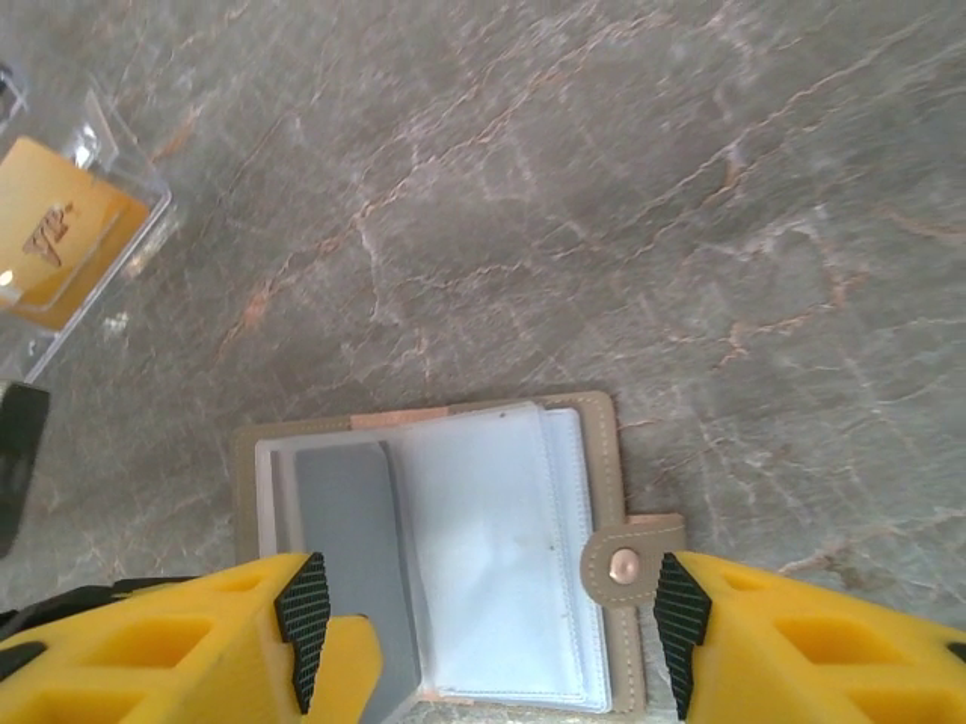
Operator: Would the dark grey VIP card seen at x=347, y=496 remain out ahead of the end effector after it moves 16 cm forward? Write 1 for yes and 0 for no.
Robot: 0
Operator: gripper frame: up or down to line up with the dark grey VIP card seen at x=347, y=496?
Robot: down
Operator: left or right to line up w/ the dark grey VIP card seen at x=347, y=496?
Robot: left
